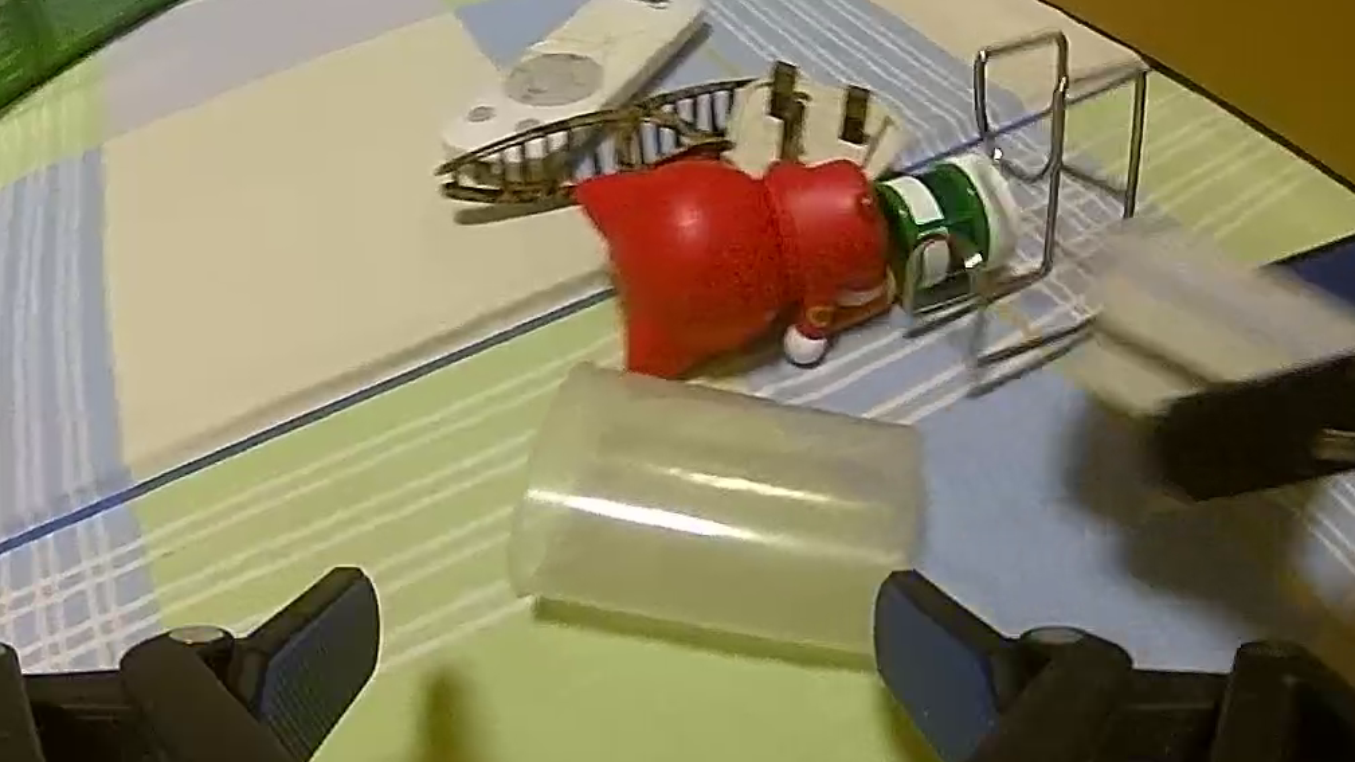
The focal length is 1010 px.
Actual length of the translucent plastic cup @ (696,508), please.

7.3 cm

For a two-finger grasp, how wide is the translucent plastic cup @ (696,508)?

4.7 cm

Guess how far the white remote @ (614,42) is from the lens.

32.2 cm

What's the distance between the white remote @ (614,42) and the translucent plastic cup @ (696,508)?

19.3 cm

